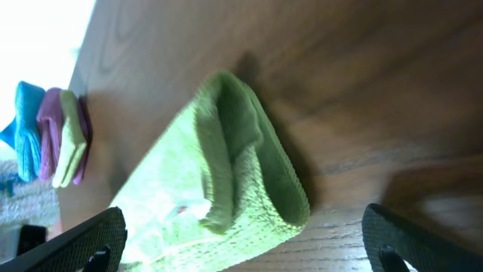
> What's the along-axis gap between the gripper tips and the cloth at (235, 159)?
45 millimeters
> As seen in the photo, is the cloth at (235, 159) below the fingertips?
no
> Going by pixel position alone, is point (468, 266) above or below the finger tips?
below
